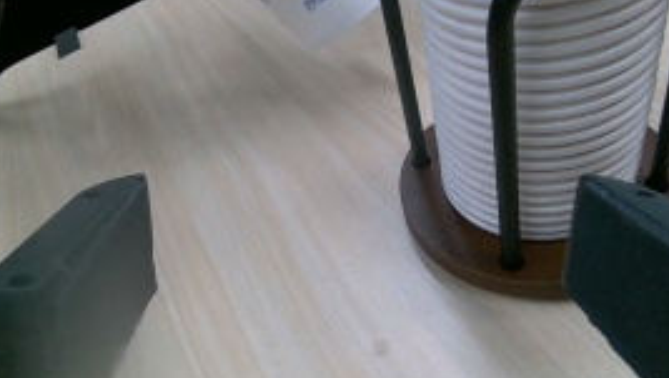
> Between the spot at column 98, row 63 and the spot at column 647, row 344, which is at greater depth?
spot at column 98, row 63
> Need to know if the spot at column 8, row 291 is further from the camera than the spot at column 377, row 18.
Nope.
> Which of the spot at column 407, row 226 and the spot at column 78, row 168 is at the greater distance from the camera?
spot at column 78, row 168
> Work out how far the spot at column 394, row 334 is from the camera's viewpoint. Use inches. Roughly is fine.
8
